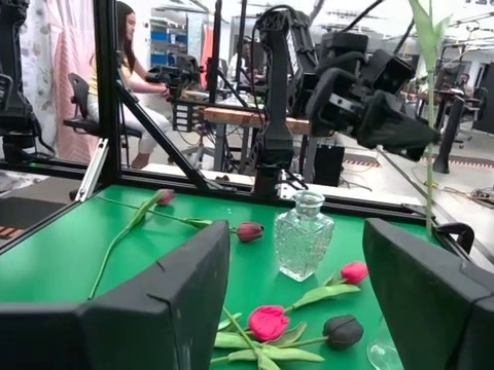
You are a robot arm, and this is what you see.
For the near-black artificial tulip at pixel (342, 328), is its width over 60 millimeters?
no
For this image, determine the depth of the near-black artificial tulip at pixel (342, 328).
The depth is 14.6 inches.
